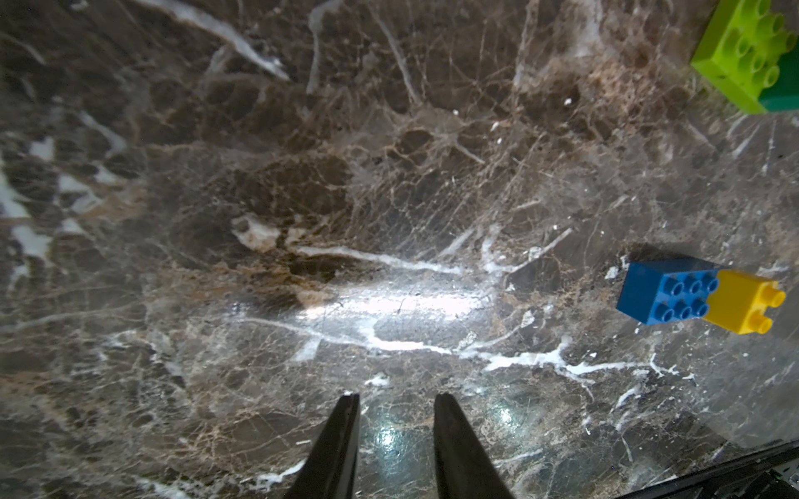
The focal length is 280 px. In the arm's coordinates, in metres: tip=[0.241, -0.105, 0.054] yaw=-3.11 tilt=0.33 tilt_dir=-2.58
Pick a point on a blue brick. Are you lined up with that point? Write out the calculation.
Blue brick: at (667, 290)
Where the gripper would land: (368, 330)
Offset right in the picture ≈ 0.172 m
Offset up in the picture ≈ 0.007 m
Picture right, in the arm's axes = (cos(yaw), sin(yaw)) = (cos(-3.11), sin(-3.11)) = (-1.000, -0.032)
Picture up, in the arm's axes = (-sin(yaw), cos(yaw)) = (0.032, -1.000)
Move = offset right × picture right + offset up × picture up = 0.172 × (-1.000, -0.032) + 0.007 × (0.032, -1.000) = (-0.172, -0.013) m
New position = tip + move = (0.241, -0.105) + (-0.172, -0.013) = (0.069, -0.118) m
Length of the move = √((-0.172)² + (-0.013)²) = 0.172 m
Lined up (within 0.02 m)? 0.172 ≥ 0.02, so no
